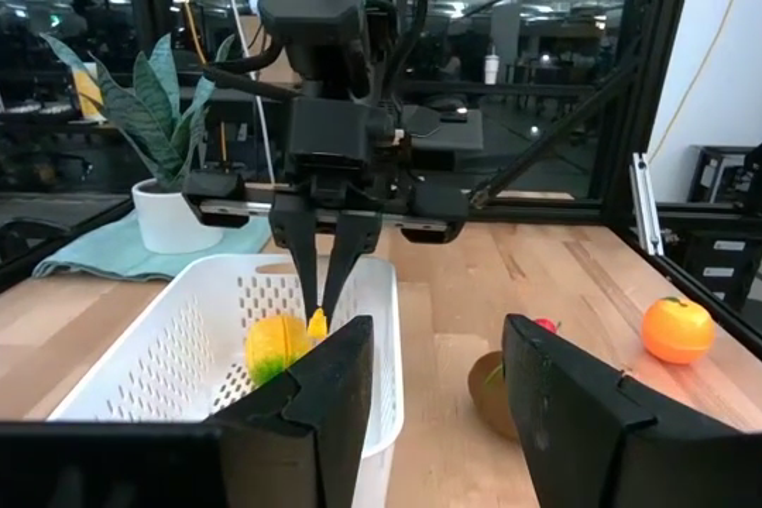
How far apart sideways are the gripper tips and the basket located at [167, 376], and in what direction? From here, 148mm left.
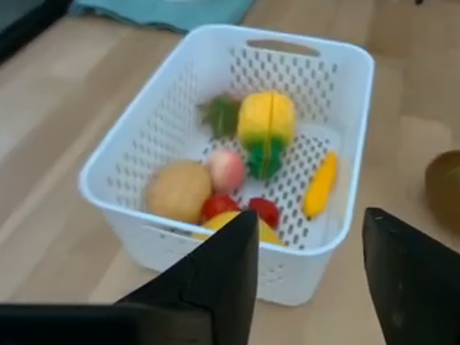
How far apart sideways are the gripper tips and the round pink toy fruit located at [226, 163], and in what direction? From here, 40mm left.
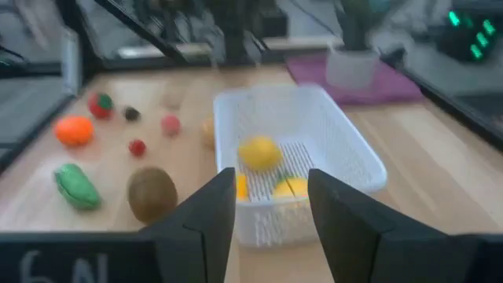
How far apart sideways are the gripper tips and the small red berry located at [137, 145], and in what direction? From here, 182mm left.
